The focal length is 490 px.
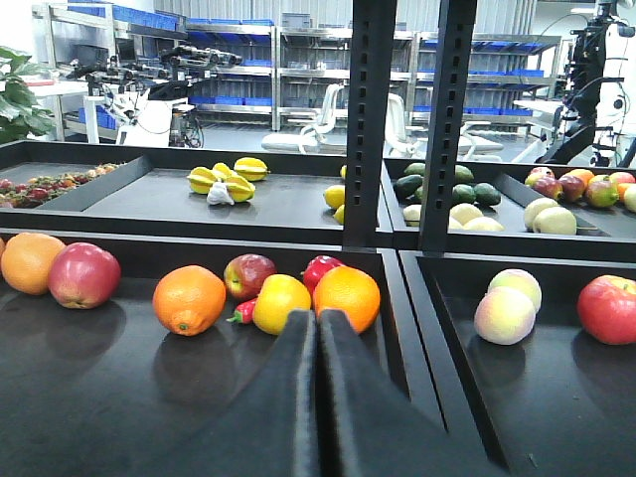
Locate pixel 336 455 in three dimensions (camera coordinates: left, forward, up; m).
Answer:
(-0.003, 0.074, -0.035)

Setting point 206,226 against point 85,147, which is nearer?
point 206,226

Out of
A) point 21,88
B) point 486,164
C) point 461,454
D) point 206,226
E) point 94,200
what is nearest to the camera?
point 461,454

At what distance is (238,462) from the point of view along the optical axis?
0.060 m

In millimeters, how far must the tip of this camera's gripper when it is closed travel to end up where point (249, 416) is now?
48

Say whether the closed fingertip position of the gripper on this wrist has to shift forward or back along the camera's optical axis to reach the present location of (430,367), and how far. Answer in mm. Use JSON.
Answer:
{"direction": "forward", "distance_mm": 387}

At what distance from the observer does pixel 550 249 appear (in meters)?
0.882

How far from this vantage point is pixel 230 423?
71 mm

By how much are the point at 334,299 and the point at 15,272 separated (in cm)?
47.4

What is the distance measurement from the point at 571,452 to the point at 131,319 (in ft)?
1.865

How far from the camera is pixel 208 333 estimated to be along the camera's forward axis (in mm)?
676

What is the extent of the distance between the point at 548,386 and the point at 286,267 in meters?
0.413

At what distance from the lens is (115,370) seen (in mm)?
591

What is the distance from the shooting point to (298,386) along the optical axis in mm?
83

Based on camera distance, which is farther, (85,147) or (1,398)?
(85,147)

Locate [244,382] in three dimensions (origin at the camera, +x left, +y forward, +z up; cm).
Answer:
(8.6, 57.7, -18.6)

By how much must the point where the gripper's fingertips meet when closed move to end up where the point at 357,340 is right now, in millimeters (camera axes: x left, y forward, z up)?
(-8, -18, 6)

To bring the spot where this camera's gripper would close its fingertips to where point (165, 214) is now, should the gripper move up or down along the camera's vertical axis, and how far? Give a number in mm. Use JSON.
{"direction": "up", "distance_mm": 51}

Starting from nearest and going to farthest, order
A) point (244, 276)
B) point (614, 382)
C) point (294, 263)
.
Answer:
point (614, 382)
point (244, 276)
point (294, 263)

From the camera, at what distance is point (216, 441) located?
6.6 cm

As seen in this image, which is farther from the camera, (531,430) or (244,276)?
(244,276)

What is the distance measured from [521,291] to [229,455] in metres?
0.715

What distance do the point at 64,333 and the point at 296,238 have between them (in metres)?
0.404

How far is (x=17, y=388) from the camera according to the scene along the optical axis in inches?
21.79

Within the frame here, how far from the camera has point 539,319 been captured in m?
0.741

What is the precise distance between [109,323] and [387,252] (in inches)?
16.86

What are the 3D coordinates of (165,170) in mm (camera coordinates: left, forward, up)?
(490, 1580, 169)
